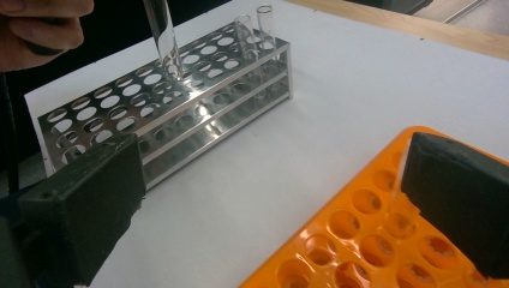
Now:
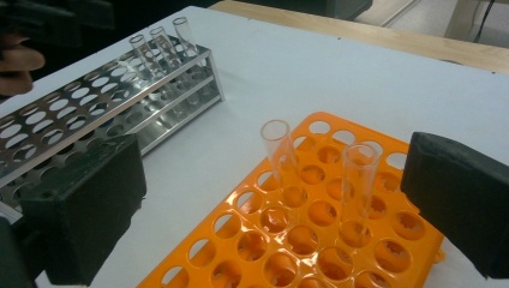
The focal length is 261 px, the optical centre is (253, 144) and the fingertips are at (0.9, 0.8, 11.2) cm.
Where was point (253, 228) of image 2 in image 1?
[343, 261]
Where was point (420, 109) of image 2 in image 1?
out of view
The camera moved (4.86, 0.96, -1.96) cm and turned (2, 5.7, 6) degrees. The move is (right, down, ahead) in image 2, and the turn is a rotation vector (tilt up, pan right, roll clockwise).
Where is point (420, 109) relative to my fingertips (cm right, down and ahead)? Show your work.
Match in image 1: out of view, so can't triangulate
Depth by eye ~ 28.2 cm
Right of the camera ~ 18.2 cm
Down from the camera ~ -3.8 cm
From the fingertips = (right, down, depth) - fingertips = (18.2, -3.8, 28.2) - (0.9, 0.8, 11.2) = (17.3, -4.6, 17.0) cm
Would the fingertips close on that exact spot? no
